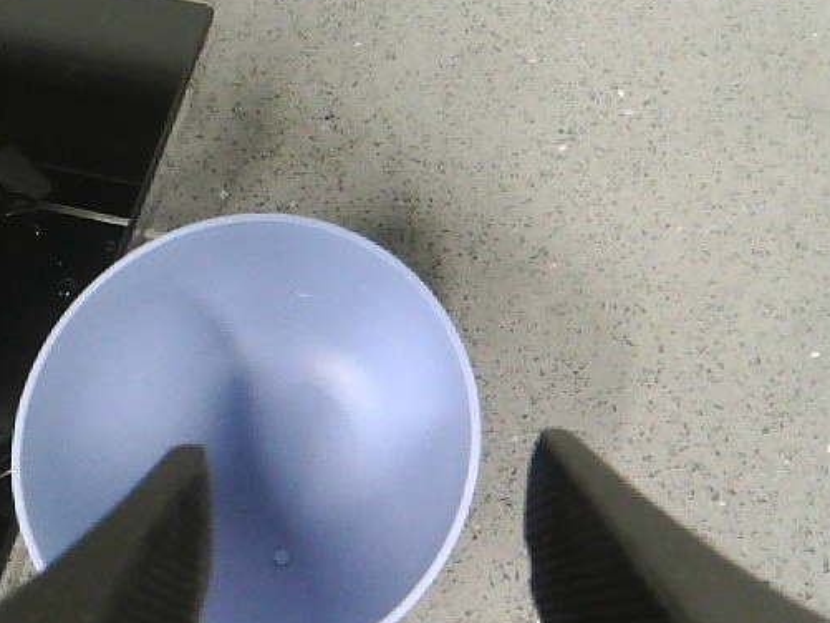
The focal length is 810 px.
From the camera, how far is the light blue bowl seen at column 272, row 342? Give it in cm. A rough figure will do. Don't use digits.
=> thirty-three centimetres
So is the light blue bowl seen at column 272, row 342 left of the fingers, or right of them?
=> left
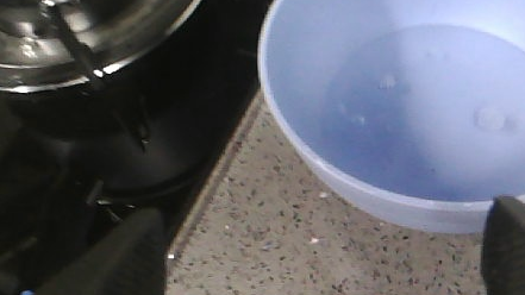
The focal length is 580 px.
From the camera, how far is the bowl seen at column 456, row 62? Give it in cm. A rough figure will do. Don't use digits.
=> twenty-nine centimetres
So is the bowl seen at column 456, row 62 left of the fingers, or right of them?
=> right
